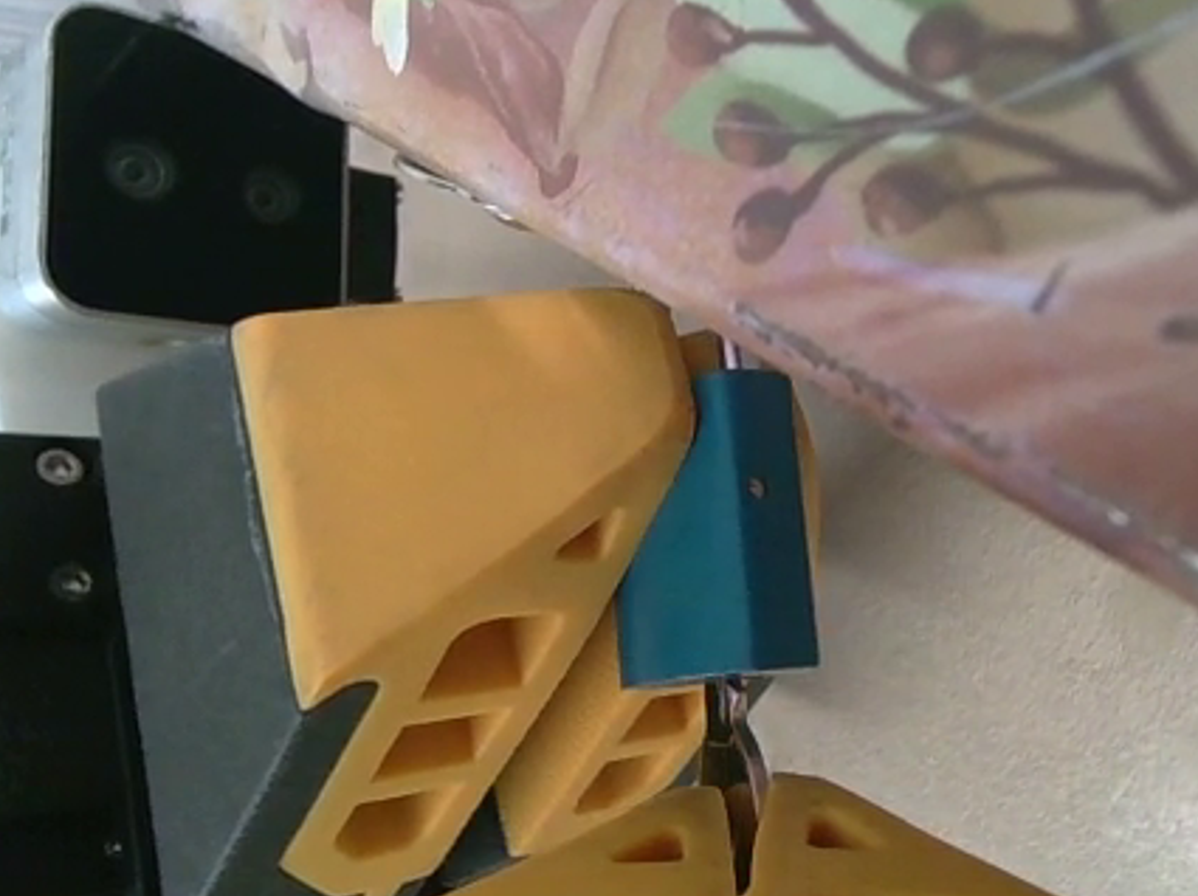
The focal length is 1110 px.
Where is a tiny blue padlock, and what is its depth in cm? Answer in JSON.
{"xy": [720, 533], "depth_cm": 9.2}
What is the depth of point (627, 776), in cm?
12.7
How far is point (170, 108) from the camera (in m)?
0.150
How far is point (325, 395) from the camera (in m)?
0.092
